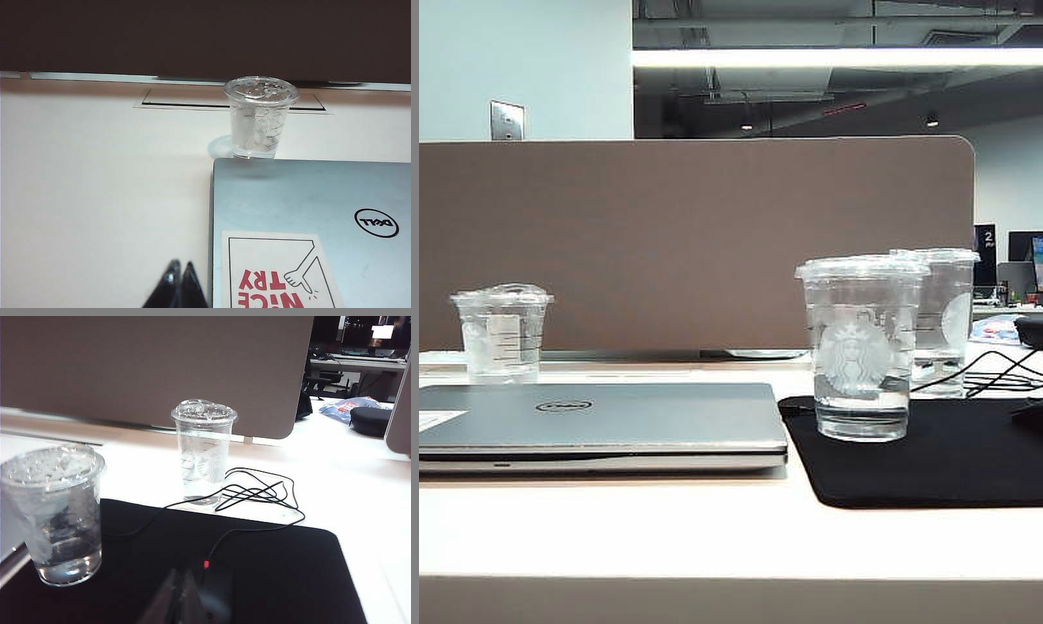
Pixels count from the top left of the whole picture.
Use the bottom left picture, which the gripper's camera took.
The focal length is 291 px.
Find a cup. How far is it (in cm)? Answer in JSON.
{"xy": [54, 514], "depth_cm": 25.9}
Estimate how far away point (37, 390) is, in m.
0.788
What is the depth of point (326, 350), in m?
3.332
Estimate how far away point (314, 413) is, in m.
1.027
